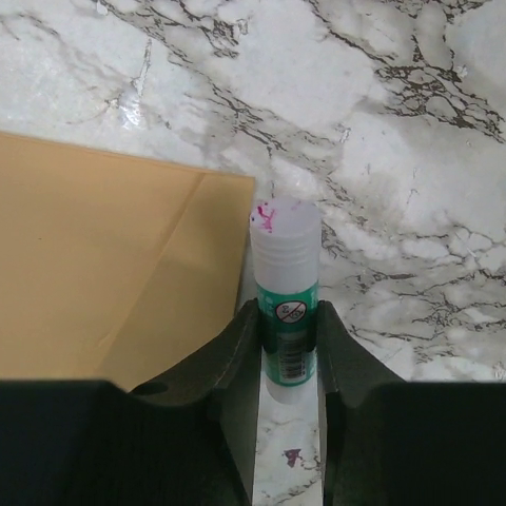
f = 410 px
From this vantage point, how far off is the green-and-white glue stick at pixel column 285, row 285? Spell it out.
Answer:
One hundred seventeen millimetres.
